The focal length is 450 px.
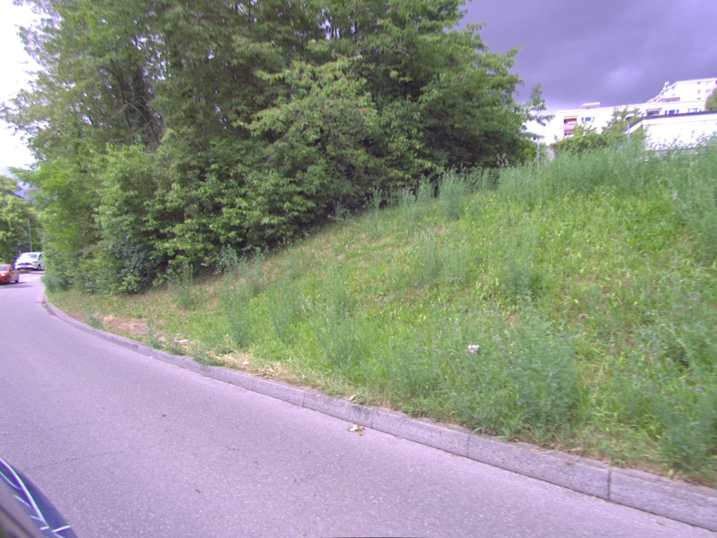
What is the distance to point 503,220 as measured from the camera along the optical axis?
729 centimetres

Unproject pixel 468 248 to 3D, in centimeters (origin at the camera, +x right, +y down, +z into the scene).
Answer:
(167, -31, 672)

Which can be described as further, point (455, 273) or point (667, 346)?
point (455, 273)

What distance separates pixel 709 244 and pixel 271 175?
329 inches

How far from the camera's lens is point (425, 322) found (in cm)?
573

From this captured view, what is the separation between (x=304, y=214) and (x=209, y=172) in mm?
2733

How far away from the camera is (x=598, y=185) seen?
719cm

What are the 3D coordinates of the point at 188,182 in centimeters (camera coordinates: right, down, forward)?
(-420, -210, 1132)

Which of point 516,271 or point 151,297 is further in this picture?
point 151,297

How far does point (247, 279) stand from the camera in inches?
356

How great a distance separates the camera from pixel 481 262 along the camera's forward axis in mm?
6434

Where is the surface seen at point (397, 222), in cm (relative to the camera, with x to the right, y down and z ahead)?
(82, -95, 929)

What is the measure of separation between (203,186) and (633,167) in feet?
30.0

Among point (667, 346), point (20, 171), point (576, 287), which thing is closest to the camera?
point (667, 346)

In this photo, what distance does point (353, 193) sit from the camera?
11.1 metres

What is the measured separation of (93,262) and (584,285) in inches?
547

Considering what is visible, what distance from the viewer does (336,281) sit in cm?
804

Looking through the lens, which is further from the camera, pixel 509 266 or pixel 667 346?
pixel 509 266

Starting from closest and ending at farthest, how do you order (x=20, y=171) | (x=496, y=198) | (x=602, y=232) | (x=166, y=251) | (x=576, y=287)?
(x=576, y=287), (x=602, y=232), (x=496, y=198), (x=166, y=251), (x=20, y=171)

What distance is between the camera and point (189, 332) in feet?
27.3

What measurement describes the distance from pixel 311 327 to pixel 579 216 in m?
4.22

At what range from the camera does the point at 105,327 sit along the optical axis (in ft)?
34.9

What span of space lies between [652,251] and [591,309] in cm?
117
